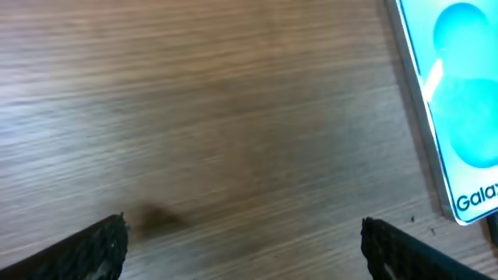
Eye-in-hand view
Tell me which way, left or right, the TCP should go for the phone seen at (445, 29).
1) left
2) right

2

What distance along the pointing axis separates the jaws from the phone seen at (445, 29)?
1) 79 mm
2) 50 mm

1

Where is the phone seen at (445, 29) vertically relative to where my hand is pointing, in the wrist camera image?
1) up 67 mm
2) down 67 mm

1

